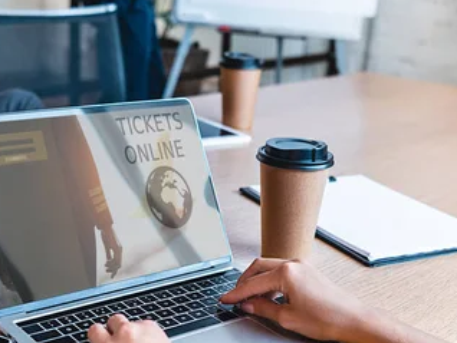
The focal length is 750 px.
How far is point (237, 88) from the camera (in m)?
1.477
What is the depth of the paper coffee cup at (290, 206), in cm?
86.1
